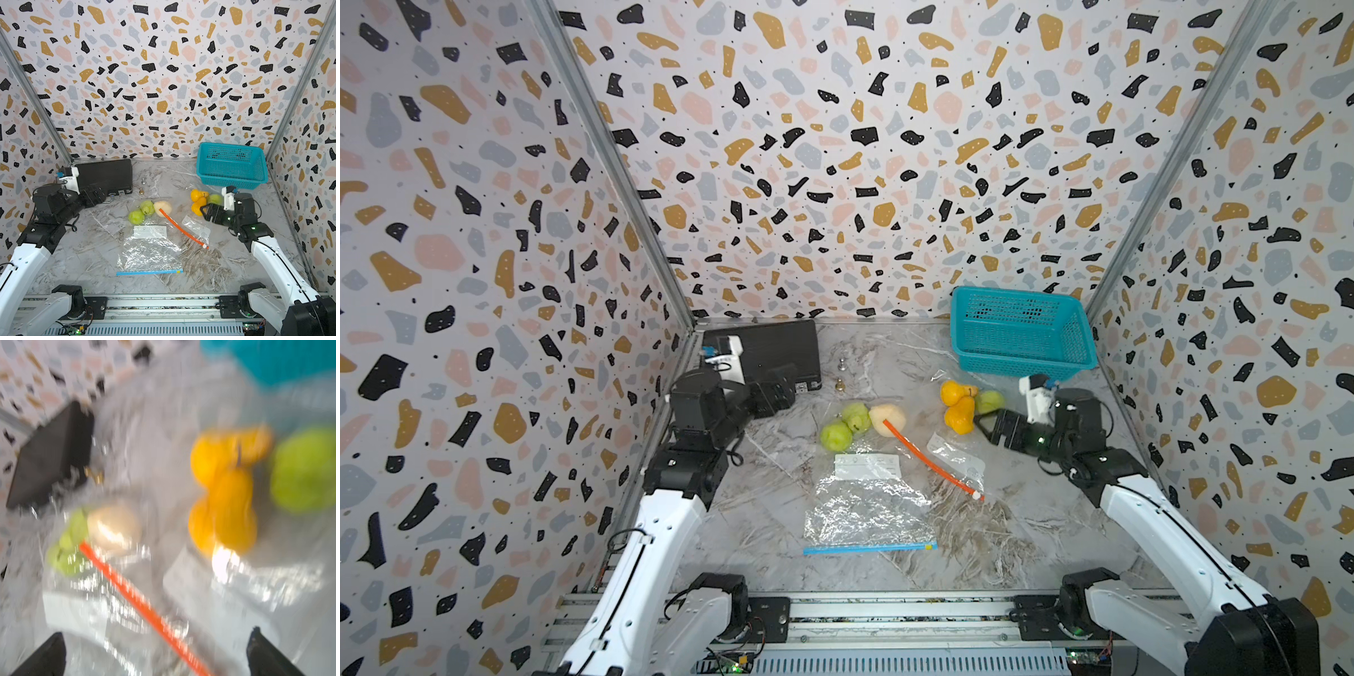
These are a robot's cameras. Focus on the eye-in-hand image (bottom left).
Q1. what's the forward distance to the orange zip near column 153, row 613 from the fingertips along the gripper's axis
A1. about 12.5 cm

